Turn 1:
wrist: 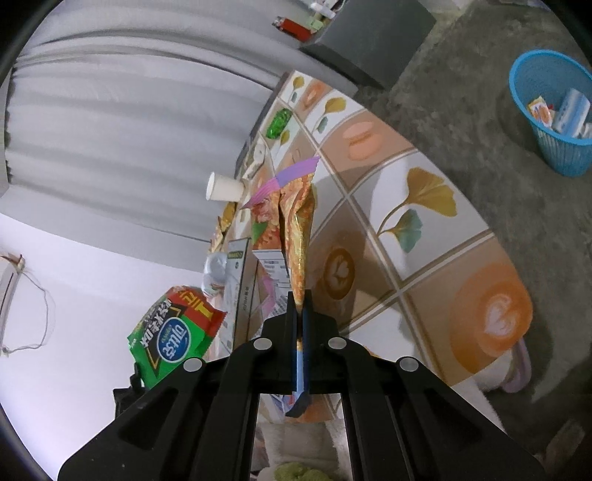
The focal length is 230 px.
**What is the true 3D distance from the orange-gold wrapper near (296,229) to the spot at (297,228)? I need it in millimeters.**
Just about 1 millimetre.

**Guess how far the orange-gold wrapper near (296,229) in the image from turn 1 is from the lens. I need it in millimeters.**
The orange-gold wrapper near (296,229) in the image from turn 1 sits about 113 millimetres away.

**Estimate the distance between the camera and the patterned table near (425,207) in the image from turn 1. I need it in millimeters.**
Roughly 132 millimetres from the viewpoint.

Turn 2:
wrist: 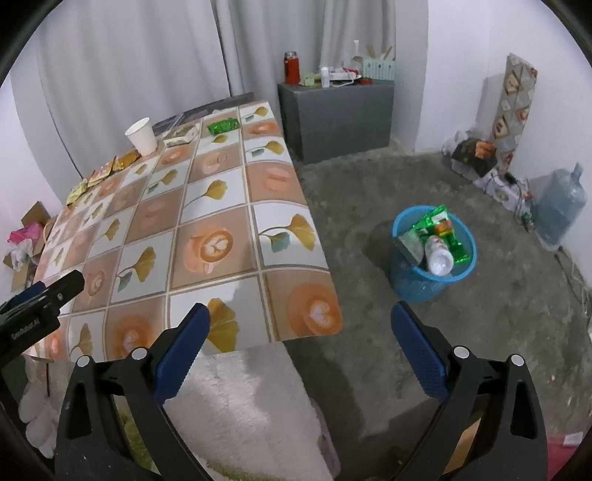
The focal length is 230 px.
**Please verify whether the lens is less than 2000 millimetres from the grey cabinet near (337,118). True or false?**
true

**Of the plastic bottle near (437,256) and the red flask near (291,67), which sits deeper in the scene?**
My answer is the red flask.

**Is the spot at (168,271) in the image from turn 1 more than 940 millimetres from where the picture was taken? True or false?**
true

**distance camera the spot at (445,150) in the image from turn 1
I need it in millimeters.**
It's roughly 543 millimetres from the lens.

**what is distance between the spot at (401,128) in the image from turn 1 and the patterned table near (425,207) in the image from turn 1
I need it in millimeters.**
Somewhere around 760 millimetres.

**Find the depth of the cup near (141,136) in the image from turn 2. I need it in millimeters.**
Approximately 411 millimetres.

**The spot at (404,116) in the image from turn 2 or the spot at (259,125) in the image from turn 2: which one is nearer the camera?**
Closer: the spot at (259,125) in the image from turn 2

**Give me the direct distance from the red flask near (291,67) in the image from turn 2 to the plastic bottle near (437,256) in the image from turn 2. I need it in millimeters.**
My estimate is 1111 millimetres.

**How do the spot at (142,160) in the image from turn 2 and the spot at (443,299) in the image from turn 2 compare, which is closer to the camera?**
The spot at (142,160) in the image from turn 2 is nearer.

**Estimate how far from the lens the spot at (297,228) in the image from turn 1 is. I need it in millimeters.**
Looks like 113 millimetres.

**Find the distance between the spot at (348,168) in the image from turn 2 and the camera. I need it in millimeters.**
Roughly 1083 millimetres.

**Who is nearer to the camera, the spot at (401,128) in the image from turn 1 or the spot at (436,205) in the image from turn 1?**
The spot at (436,205) in the image from turn 1 is closest.

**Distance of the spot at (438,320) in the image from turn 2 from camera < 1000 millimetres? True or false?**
true

